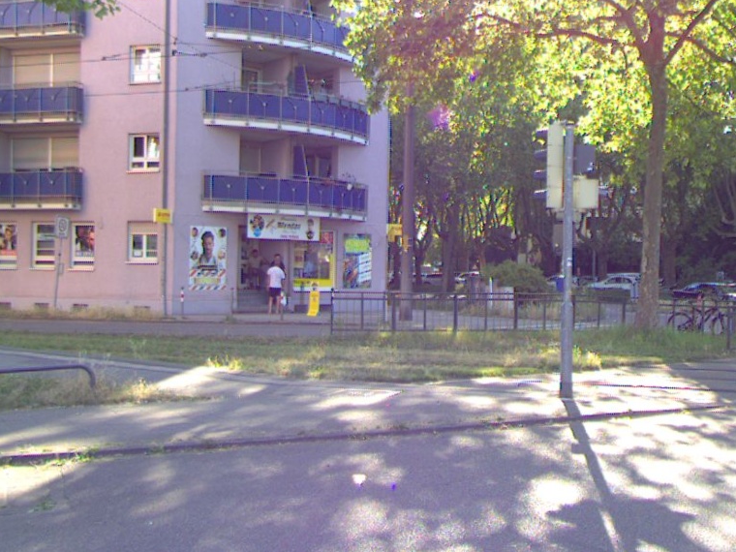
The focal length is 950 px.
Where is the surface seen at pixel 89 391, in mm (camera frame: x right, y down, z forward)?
(-3386, 1358, 11862)

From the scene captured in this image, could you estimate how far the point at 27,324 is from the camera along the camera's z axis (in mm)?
23750

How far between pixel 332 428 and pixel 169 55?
23.8 m

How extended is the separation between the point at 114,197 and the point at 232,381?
1977 cm

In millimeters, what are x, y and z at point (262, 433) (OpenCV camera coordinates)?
(-986, 1422, 9055)

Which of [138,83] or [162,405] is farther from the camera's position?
[138,83]

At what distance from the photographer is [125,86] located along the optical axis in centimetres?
3147

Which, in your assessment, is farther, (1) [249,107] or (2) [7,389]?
(1) [249,107]

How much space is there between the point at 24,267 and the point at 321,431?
2599cm

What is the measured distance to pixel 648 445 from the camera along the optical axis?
337 inches

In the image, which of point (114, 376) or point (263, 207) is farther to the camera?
point (263, 207)

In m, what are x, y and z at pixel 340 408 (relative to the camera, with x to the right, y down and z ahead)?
(-0.30, 1.41, 10.69)

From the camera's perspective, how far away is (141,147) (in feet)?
103

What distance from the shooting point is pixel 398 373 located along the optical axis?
14.3m

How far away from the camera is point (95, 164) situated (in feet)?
105

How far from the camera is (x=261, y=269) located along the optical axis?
34625 millimetres

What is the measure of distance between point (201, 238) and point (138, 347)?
14271 mm

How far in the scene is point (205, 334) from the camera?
21.0 metres

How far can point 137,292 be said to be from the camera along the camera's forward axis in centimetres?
3136

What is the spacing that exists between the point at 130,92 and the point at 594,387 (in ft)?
74.9

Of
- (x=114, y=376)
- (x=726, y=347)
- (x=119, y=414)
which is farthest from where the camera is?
(x=726, y=347)

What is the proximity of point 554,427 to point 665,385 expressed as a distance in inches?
154

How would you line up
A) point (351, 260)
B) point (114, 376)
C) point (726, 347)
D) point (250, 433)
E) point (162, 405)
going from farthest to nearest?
1. point (351, 260)
2. point (726, 347)
3. point (114, 376)
4. point (162, 405)
5. point (250, 433)
